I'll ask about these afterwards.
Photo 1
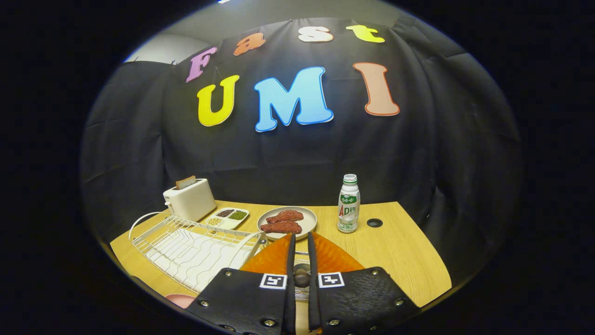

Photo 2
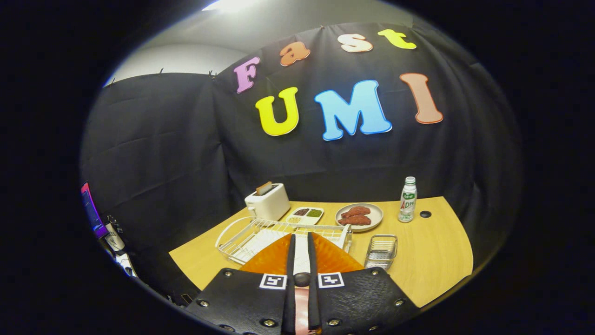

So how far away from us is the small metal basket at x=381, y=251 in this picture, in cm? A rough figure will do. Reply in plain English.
It's roughly 34 centimetres from the lens.
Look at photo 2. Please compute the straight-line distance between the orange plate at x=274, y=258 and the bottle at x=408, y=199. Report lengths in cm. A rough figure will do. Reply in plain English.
It's about 51 centimetres.
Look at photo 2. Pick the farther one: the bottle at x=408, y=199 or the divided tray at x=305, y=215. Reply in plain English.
Farther: the divided tray
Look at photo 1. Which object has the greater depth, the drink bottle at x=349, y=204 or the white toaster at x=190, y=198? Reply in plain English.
The white toaster, by depth.
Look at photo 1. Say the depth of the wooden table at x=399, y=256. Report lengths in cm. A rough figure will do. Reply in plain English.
I'd estimate 26 centimetres.
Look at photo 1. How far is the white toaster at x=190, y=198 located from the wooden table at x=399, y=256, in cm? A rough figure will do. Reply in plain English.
My estimate is 72 centimetres.
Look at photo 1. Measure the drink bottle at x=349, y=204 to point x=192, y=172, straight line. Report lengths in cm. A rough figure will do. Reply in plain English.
Roughly 88 centimetres in a straight line.
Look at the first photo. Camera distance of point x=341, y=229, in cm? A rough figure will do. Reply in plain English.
Depth: 41 centimetres.
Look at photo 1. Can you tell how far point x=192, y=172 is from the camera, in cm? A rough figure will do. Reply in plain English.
Maybe 75 centimetres.
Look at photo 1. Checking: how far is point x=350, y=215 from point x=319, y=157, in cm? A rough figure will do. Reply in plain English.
That's roughly 30 centimetres.
